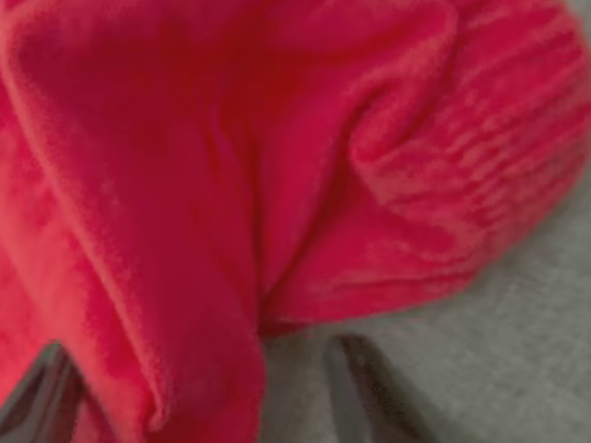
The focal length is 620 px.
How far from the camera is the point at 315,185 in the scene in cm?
10.2

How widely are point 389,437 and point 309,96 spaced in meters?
0.05

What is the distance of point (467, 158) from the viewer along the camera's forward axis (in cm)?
8.7

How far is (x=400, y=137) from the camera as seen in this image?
0.09 m

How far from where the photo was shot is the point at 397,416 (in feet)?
0.28

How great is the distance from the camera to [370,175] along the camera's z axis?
0.10 meters

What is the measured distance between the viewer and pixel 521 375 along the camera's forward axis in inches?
3.34

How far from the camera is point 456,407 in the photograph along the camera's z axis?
0.291 ft

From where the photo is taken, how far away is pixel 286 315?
10.6 centimetres

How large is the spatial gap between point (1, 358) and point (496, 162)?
9.6 centimetres

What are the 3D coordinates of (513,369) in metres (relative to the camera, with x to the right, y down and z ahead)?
(0.028, 0.020, 0.086)

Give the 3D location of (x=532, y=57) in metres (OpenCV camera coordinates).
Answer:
(0.030, -0.021, 0.090)

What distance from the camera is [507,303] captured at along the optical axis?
88 millimetres

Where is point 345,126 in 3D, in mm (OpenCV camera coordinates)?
(7, -14, 100)
